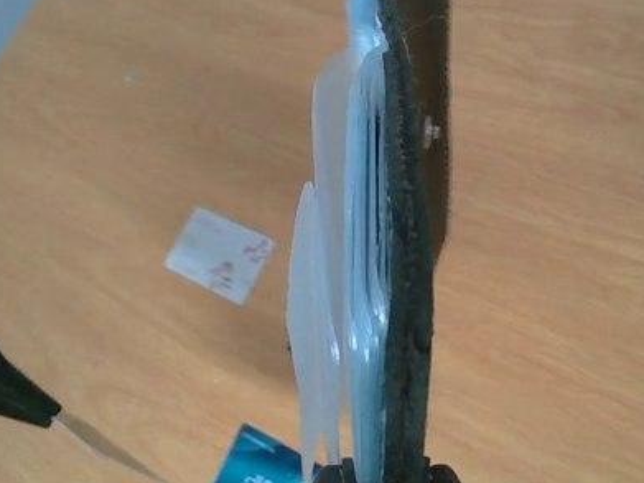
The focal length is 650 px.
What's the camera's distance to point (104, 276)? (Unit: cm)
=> About 54.7 centimetres.
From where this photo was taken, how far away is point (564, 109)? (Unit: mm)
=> It's about 423 millimetres away.
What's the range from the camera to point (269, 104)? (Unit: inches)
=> I'd estimate 21.2 inches.
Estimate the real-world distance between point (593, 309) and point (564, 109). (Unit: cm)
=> My estimate is 14.0 centimetres.
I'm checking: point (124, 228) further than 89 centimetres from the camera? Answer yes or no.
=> no
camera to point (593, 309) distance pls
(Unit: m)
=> Its depth is about 0.367 metres.
